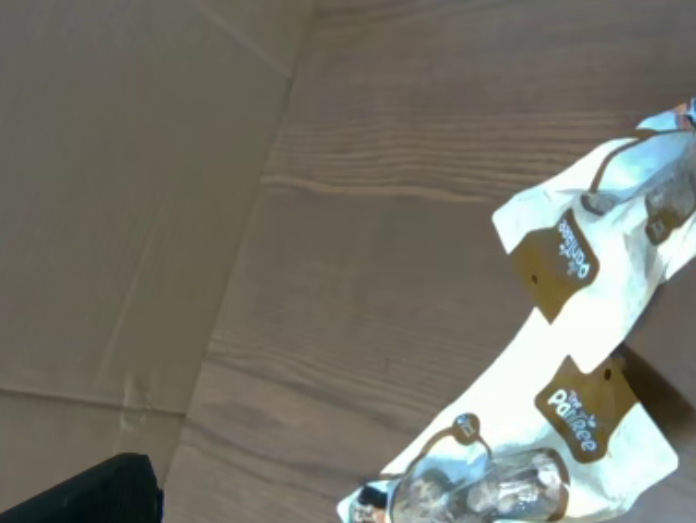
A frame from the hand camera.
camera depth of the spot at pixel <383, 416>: 48.8 centimeters
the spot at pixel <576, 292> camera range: 38.2 centimeters
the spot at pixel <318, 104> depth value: 66.2 centimeters
